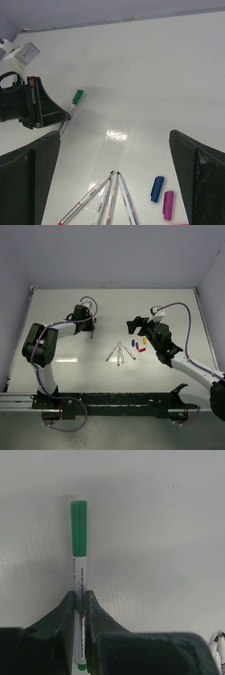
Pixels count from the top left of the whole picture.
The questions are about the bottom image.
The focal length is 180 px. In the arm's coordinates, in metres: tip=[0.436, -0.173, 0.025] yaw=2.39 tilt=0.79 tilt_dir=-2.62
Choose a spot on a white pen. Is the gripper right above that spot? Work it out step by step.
White pen: at (79, 572)
Going straight down, the gripper lands at: (81, 594)
Offset right in the image ≈ -0.004 m
Offset up in the image ≈ 0.020 m
Image right, in the arm's axes = (cos(yaw), sin(yaw)) = (cos(2.39), sin(2.39)) = (-0.731, 0.683)
Image up, in the arm's axes = (-sin(yaw), cos(yaw)) = (-0.683, -0.731)
Move = offset right * image right + offset up * image up = -0.004 * (-0.731, 0.683) + 0.020 * (-0.683, -0.731) = (-0.011, -0.017) m
New position = tip + move = (0.436, -0.173) + (-0.011, -0.017) = (0.425, -0.190) m
Distance to move = sqrt((-0.011)^2 + (-0.017)^2) = 0.02025 m
Lined up (within 0.02 m)? 0.02025 >= 0.02, so no
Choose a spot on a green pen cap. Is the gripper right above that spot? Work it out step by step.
Green pen cap: at (79, 527)
Going straight down, the gripper lands at: (81, 594)
Offset right in the image ≈ -0.005 m
Offset up in the image ≈ 0.052 m
Image right, in the arm's axes = (cos(yaw), sin(yaw)) = (cos(2.39), sin(2.39)) = (-0.731, 0.683)
Image up, in the arm's axes = (-sin(yaw), cos(yaw)) = (-0.683, -0.731)
Move = offset right * image right + offset up * image up = -0.005 * (-0.731, 0.683) + 0.052 * (-0.683, -0.731) = (-0.032, -0.041) m
New position = tip + move = (0.436, -0.173) + (-0.032, -0.041) = (0.404, -0.214) m
Distance to move = sqrt((-0.032)^2 + (-0.041)^2) = 0.052 m
Lined up (within 0.02 m)? 0.052 >= 0.02, so no
